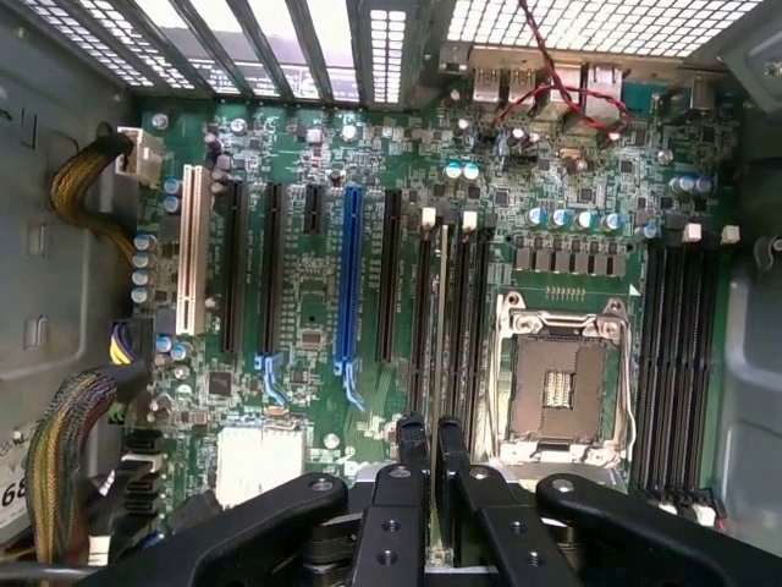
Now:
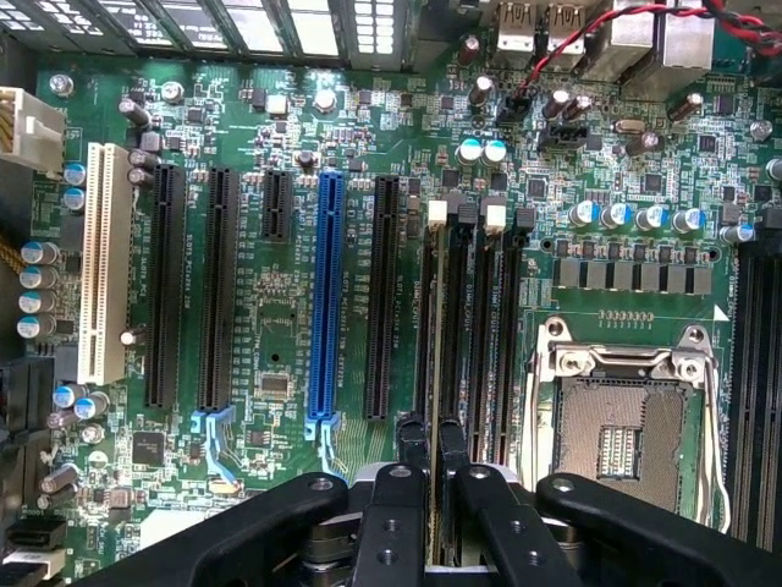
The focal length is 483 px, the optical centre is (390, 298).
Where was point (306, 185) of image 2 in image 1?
[334, 194]
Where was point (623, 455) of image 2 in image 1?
[562, 391]
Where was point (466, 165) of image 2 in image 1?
[450, 181]
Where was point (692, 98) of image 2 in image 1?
[610, 136]
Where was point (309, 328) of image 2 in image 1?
[337, 297]
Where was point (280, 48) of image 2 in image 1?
[317, 95]
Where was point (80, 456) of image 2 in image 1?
[171, 388]
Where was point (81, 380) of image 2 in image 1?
[178, 332]
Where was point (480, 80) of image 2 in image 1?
[460, 121]
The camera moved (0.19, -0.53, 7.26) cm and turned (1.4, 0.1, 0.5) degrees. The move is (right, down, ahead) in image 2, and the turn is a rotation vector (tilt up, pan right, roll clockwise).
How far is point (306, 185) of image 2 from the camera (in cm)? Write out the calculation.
In image 1: (334, 194)
Lens distortion: small
Corrected for the turn = (334, 194) rotated by (-1.4, -0.1, -0.5) degrees = (333, 207)
Parallax in x = 333 - 306 = 27 px
Pixels from centre = 333 - 390 = -57 px
Depth = (focal length · move right - pixels from centre · move ahead) / parallax = (483 · 0.19 - (-57) · 7.26) / 27 = (91.77 - (-413.82)) / 27 = 505.59 / 27 = 18.7 cm
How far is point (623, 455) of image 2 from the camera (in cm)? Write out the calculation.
In image 1: (562, 391)
Lens distortion: small
Corrected for the turn = (562, 391) rotated by (-1.4, -0.1, -0.5) degrees = (563, 402)
Parallax in x = 563 - 623 = -60 px
Pixels from centre = 563 - 390 = 173 px
Depth = (focal length · move right - pixels from centre · move ahead) / parallax = (483 · 0.19 - 173 · 7.26) / (-60) = (91.77 - 1255.98) / (-60) = -1164.21 / (-60) = 19.4 cm
